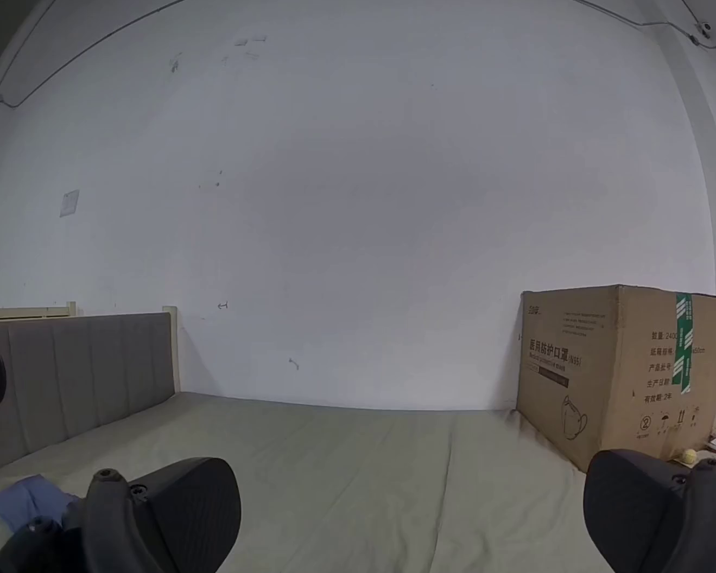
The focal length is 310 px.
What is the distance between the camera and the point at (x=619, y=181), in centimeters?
About 108.0 centimeters
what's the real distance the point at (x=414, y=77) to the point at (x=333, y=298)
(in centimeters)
About 109.7 centimeters
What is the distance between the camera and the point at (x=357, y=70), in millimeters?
About 1281 millimeters
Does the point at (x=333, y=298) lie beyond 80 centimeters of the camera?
Yes
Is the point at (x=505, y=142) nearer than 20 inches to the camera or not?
No
